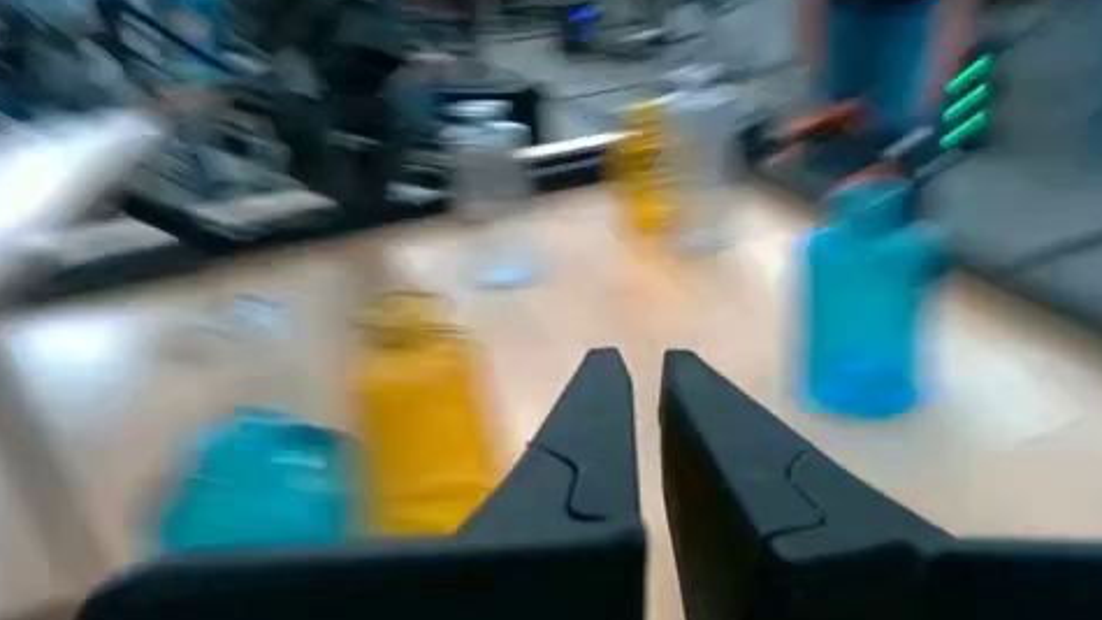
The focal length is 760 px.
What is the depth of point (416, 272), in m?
0.586
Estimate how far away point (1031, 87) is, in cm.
306.4
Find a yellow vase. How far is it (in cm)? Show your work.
Pixel: (432, 479)
Edge pixels: (359, 421), (486, 405)
Span in the image = sqrt((486 - 359)^2 + (421 - 405)^2) = 128 px
Physical span ≈ 5.2 cm
Depth = focal length * physical span / span in the image = 760 * 5.2 / 128 = 30.9 cm
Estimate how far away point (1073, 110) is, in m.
2.975
